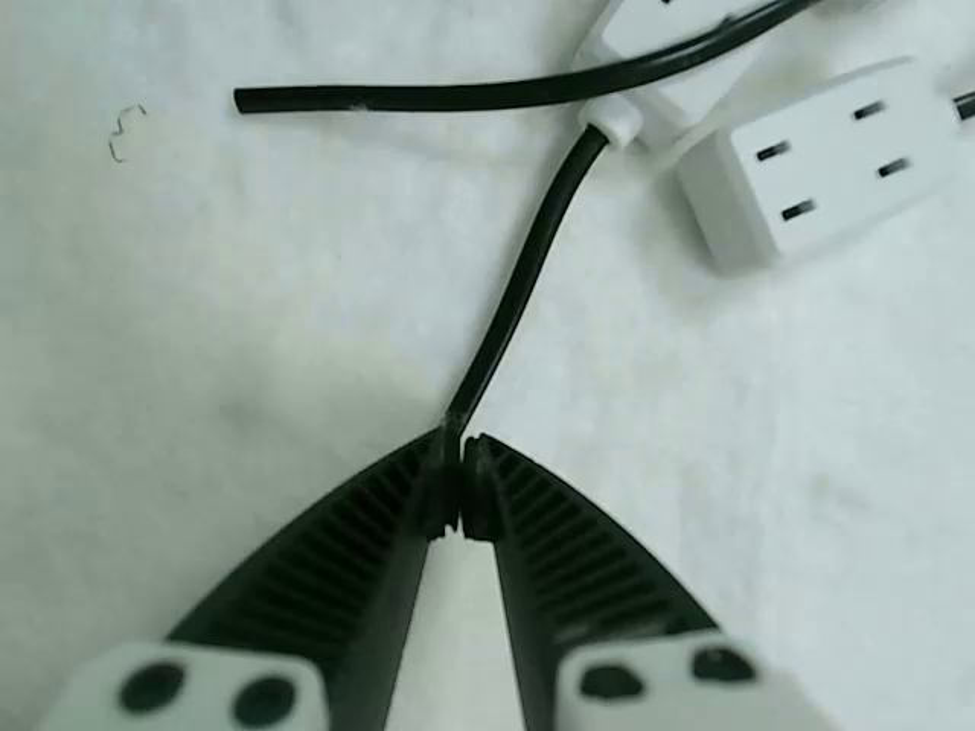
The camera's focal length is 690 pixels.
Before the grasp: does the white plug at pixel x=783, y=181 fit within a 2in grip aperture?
Yes.
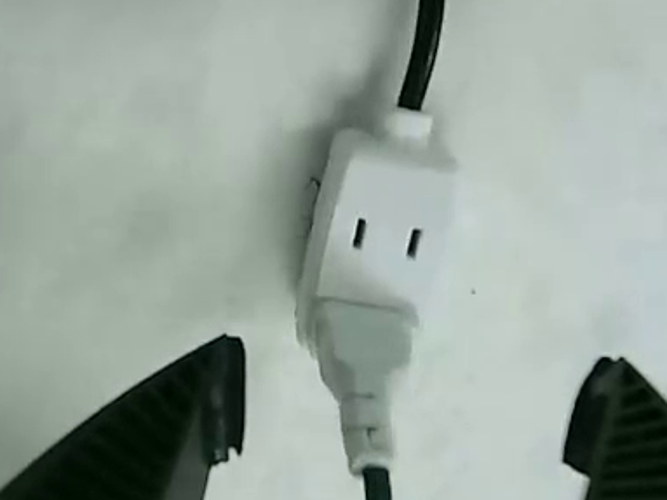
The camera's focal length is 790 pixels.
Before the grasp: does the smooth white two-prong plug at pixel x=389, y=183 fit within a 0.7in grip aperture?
No.
